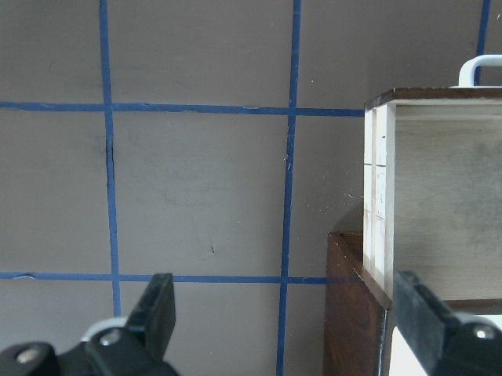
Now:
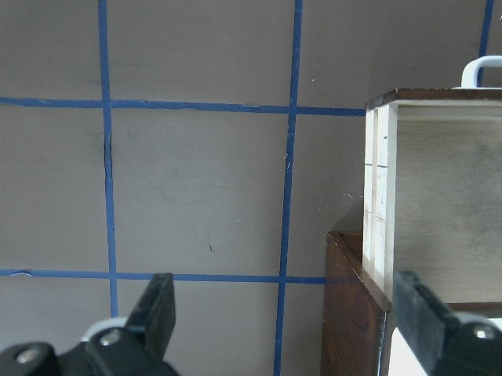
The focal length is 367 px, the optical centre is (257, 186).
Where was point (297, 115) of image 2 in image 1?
[297, 116]
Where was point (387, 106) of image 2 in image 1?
[385, 106]
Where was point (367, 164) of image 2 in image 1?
[366, 164]
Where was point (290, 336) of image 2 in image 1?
[292, 336]
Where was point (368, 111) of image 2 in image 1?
[366, 111]
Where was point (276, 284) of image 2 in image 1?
[278, 285]
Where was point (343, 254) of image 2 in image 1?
[343, 254]
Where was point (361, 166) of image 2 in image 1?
[360, 166]
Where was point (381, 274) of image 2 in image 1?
[381, 273]
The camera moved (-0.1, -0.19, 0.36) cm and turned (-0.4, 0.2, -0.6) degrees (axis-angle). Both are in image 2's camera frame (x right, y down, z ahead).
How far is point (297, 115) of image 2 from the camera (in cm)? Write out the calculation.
In image 1: (297, 116)
Lens distortion: small
With the camera's turn undone = (297, 116) rotated by (0.4, -0.2, 0.6) degrees = (297, 114)
Disparity in y = 114 - 115 = -1 px, too small to triangulate
Depth: about 47.8 cm
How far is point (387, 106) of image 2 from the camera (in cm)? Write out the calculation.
In image 1: (385, 106)
Lens distortion: small
With the camera's turn undone = (385, 106) rotated by (0.4, -0.2, 0.6) degrees = (385, 105)
Disparity in x = 385 - 387 = -2 px, too small to triangulate
Depth: about 32.2 cm
